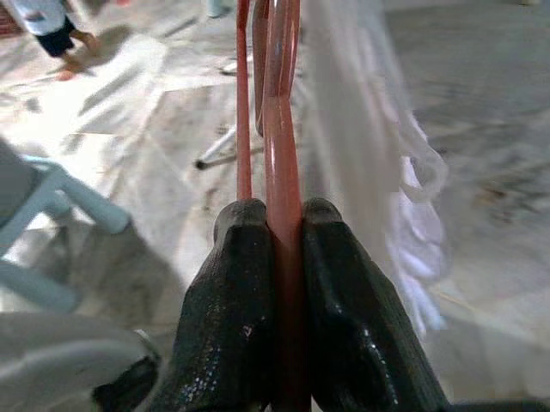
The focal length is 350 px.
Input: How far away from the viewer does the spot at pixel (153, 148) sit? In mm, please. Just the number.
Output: 1202
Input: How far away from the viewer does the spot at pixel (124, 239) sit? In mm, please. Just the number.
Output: 1023
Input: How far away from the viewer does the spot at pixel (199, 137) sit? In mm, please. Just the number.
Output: 1182
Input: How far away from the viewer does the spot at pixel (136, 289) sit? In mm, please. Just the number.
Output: 922
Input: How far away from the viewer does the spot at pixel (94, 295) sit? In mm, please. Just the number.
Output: 940
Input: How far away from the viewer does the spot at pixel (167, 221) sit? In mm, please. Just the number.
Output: 1025
